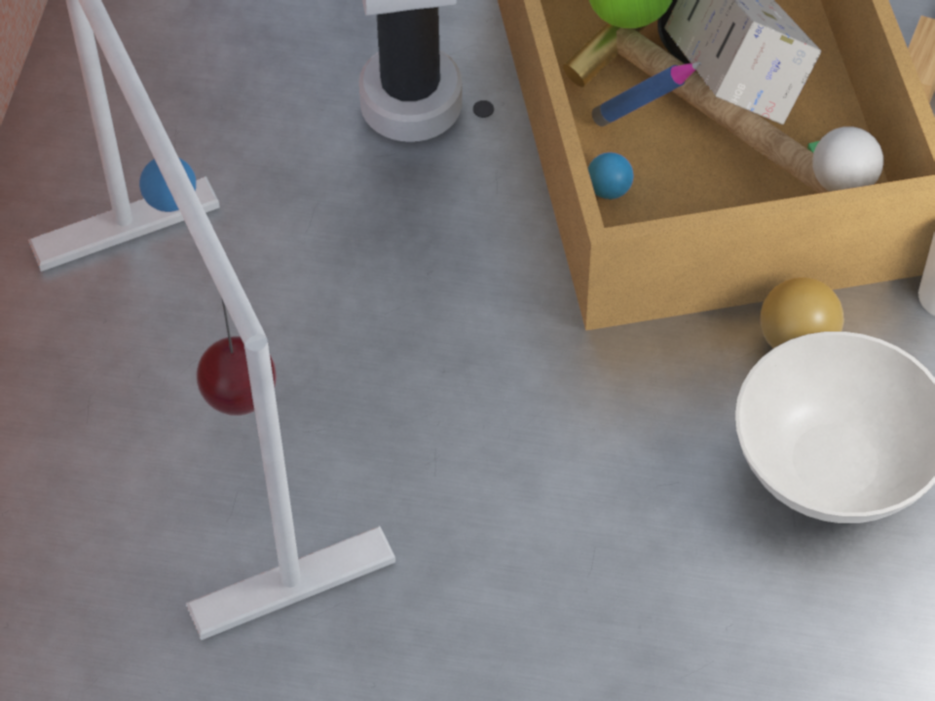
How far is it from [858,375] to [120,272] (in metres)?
0.616

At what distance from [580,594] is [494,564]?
0.071 m

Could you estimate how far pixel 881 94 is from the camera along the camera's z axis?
77.50 inches

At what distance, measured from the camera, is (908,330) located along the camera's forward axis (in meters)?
1.911

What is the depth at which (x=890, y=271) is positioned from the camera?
1928 mm

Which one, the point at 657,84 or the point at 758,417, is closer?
the point at 758,417

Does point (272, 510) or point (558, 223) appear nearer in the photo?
point (272, 510)

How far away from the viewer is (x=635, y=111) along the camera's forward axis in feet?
6.684

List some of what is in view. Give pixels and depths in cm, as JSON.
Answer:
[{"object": "ball", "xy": [800, 311], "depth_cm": 184.5}]

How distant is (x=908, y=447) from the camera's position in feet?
6.008

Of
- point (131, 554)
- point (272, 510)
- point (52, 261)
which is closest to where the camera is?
point (272, 510)

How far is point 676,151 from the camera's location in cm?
201.2

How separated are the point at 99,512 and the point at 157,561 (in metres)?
0.065

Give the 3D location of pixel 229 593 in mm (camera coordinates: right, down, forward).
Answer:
(-181, 185, 1768)

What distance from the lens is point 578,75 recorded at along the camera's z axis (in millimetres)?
2032

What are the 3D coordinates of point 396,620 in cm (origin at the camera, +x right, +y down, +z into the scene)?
(-5.4, 20.5, 176.7)

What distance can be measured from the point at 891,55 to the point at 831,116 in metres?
0.120

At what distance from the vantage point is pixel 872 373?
1.849 metres
